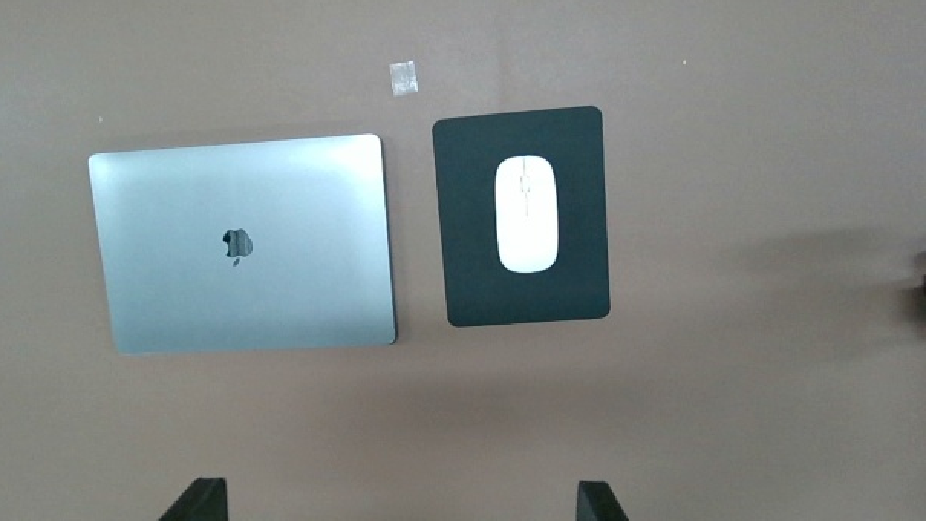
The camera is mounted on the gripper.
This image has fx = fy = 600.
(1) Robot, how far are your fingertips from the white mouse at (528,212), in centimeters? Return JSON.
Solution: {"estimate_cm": 44.5}
